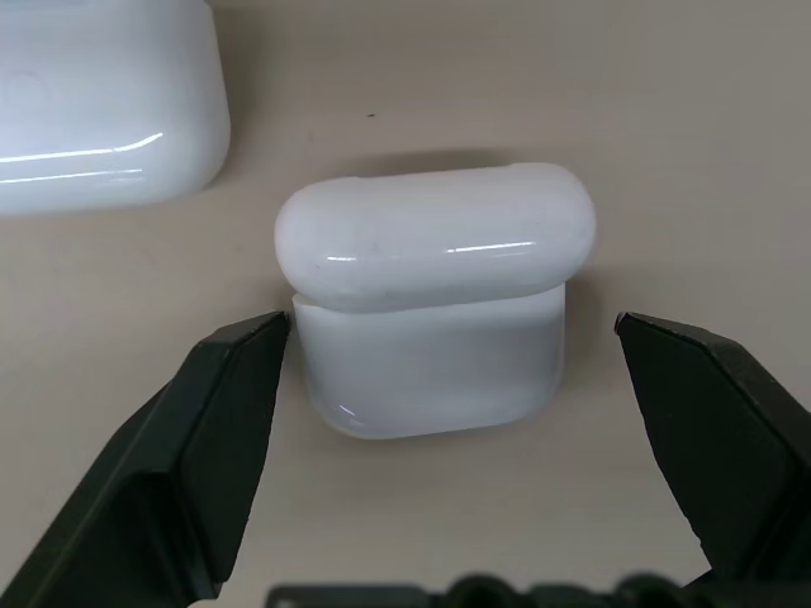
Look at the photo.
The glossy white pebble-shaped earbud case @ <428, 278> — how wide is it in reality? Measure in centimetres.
4.9 cm.
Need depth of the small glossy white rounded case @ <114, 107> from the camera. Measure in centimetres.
7.4 cm.
